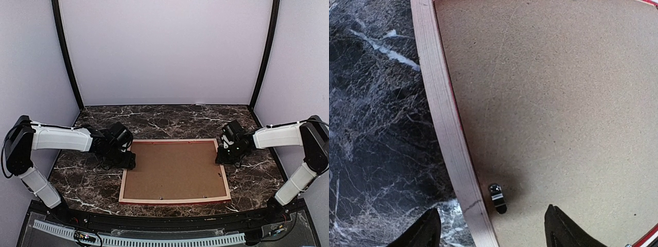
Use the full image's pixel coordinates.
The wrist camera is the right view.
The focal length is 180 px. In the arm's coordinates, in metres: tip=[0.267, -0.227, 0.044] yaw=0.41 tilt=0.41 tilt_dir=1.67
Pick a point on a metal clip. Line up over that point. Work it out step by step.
Metal clip: pixel (497, 197)
Where the gripper would land: (487, 196)
Gap right in the picture ≈ 0.007 m
Gap up in the picture ≈ -0.002 m
Picture right, in the arm's axes = (cos(yaw), sin(yaw)) = (cos(0.41), sin(0.41)) = (0.917, 0.399)
Picture up, in the arm's axes = (-sin(yaw), cos(yaw)) = (-0.399, 0.917)
Move = gap right × picture right + gap up × picture up = 0.007 × (0.917, 0.399) + (-0.002) × (-0.399, 0.917) = (0.007, 0.001) m
Target = tip + move = (0.267, -0.227) + (0.007, 0.001) = (0.274, -0.226) m
Length of the move = √(0.007² + 0.001²) = 0.007 m
Lined up already (within 0.02 m)? 0.007 < 0.02, so yes
